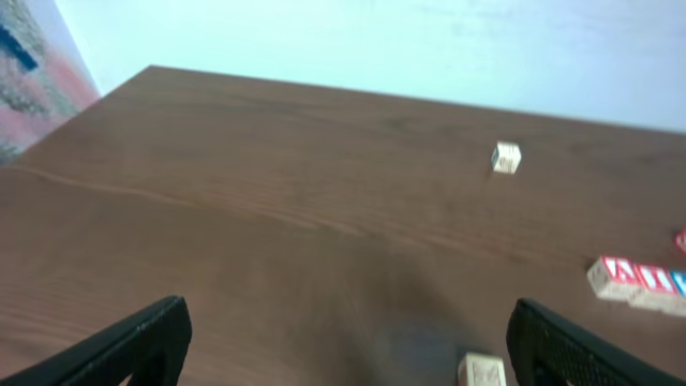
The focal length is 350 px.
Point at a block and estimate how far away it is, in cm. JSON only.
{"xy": [506, 157], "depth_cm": 48.4}
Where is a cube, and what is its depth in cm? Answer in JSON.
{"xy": [479, 369], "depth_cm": 27.5}
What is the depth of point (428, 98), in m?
0.667
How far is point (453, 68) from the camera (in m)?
0.621
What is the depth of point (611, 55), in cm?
55.8
